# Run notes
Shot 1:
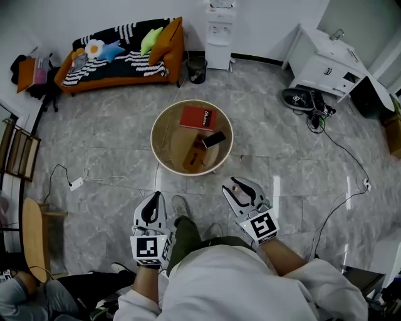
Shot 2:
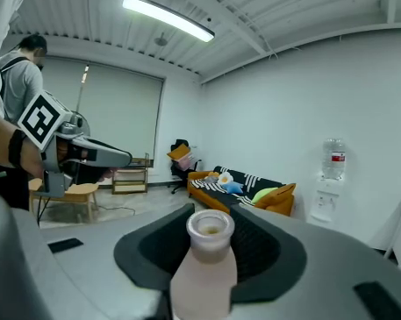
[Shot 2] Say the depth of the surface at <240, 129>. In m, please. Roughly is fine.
2.4
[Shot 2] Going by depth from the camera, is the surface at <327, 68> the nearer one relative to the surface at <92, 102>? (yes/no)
Yes
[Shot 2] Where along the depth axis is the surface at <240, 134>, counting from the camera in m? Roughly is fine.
2.5
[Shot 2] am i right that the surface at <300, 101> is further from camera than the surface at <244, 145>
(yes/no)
No
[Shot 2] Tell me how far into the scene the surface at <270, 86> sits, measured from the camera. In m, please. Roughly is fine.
1.9
